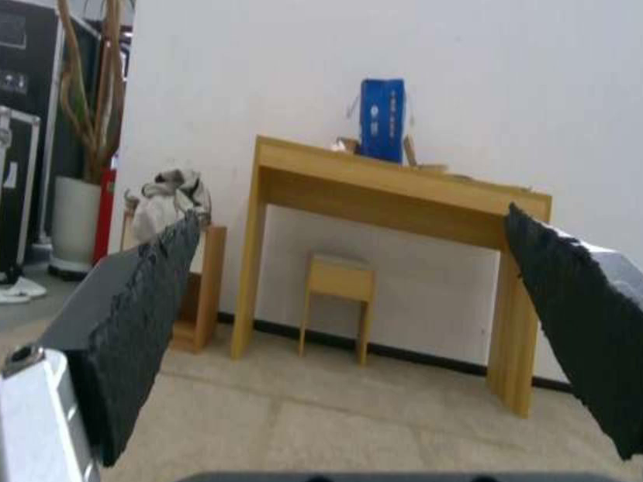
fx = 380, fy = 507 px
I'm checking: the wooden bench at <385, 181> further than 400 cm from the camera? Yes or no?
No
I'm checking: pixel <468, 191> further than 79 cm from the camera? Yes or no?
Yes
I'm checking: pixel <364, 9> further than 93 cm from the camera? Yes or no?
Yes
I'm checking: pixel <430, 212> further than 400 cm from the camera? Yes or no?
No
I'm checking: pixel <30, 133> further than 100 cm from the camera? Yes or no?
Yes
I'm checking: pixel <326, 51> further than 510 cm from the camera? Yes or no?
No
